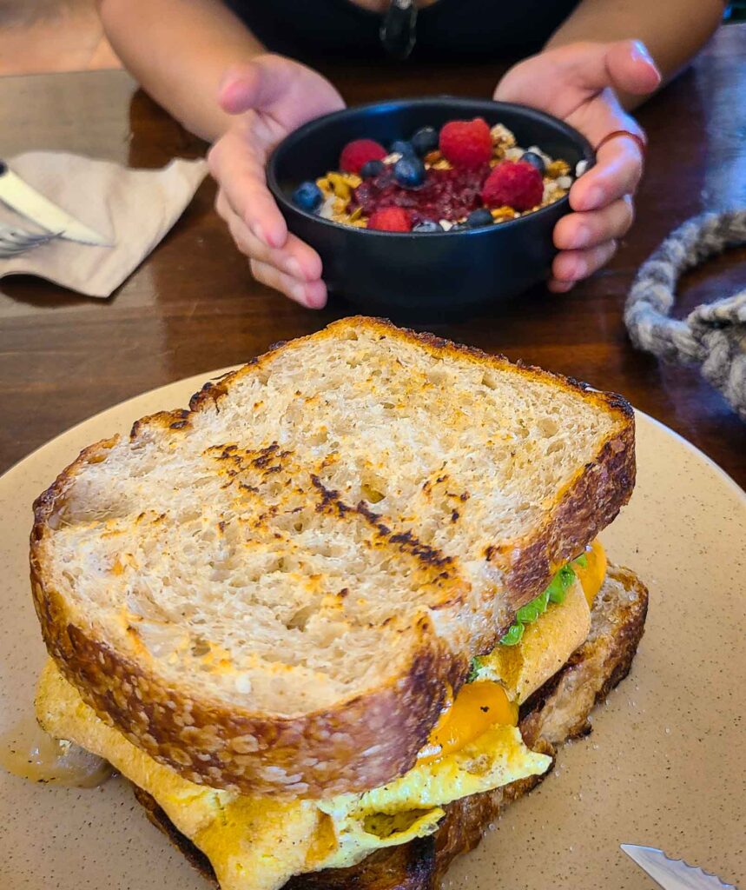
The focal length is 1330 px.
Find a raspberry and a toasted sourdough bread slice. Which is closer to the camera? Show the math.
Raspberry: pixel (513, 186), depth ≈ 50.2 cm
Toasted sourdough bread slice: pixel (320, 549), depth ≈ 35.9 cm
Comparison: 35.9 < 50.2
Answer: toasted sourdough bread slice
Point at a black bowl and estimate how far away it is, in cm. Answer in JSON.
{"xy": [430, 254], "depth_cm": 47.3}
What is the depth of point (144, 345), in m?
0.516
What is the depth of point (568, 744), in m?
0.376
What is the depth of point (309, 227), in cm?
48.9
